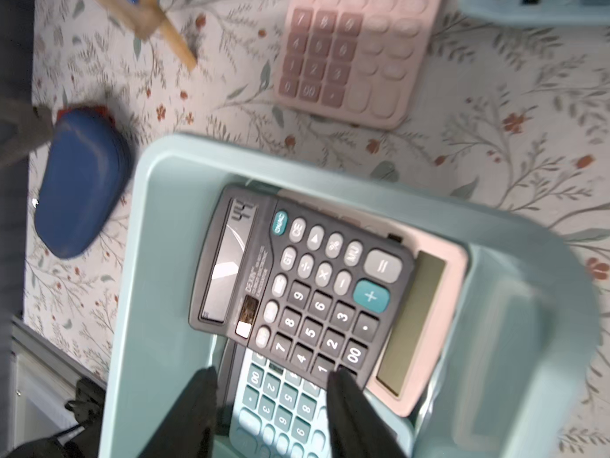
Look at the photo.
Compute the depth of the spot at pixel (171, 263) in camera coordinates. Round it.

Approximately 20 cm.

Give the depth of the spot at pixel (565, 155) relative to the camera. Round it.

22 cm or so.

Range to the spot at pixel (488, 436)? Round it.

The camera is 15 cm from the spot at pixel (488, 436).

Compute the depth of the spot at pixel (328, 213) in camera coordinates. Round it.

21 cm, roughly.

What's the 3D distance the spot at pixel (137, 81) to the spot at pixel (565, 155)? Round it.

I get 42 cm.

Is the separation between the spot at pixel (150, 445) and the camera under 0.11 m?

Yes

